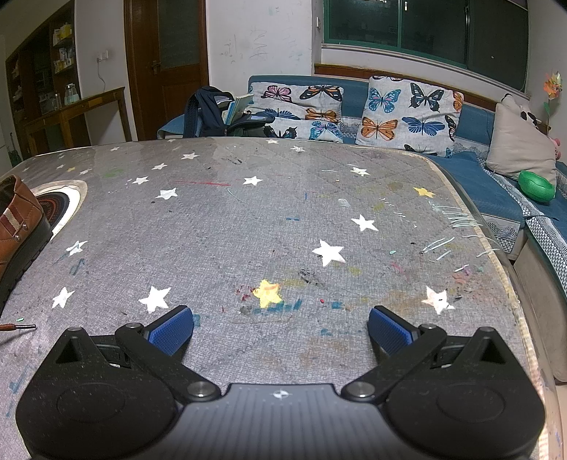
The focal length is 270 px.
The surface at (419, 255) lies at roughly 19.7 centimeters from the camera.
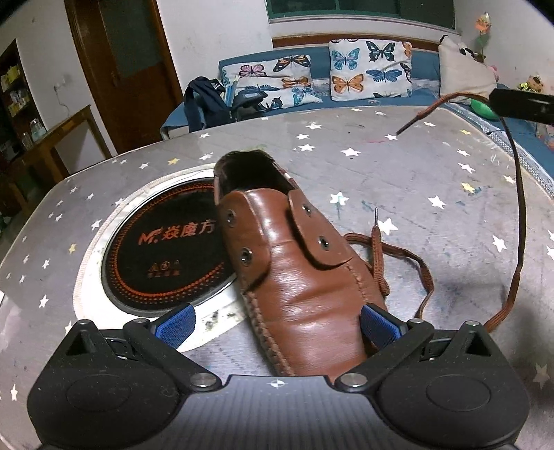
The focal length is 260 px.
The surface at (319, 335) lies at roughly 14.4 centimeters from the camera.
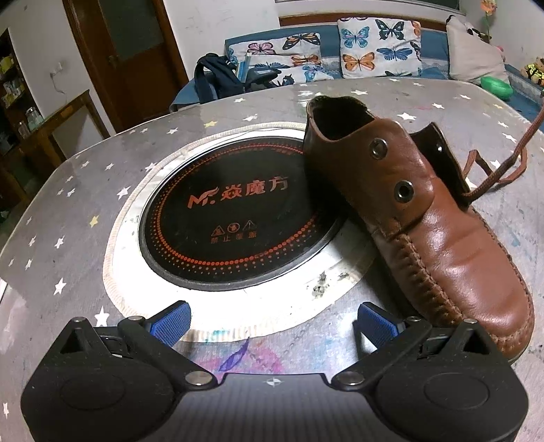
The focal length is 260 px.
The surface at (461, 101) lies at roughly 37.2 centimeters from the camera.
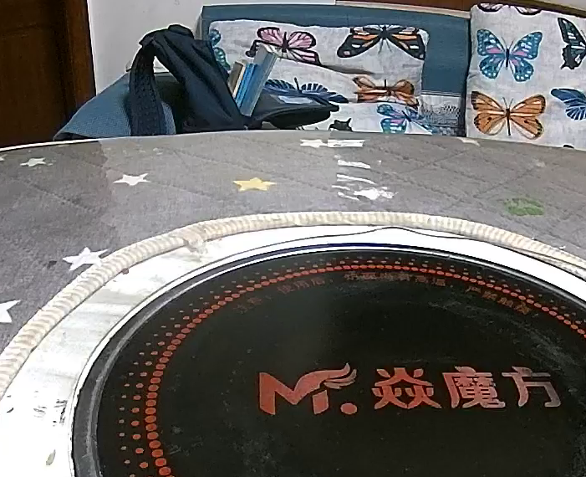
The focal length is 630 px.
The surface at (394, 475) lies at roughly 17.3 centimeters from the camera.
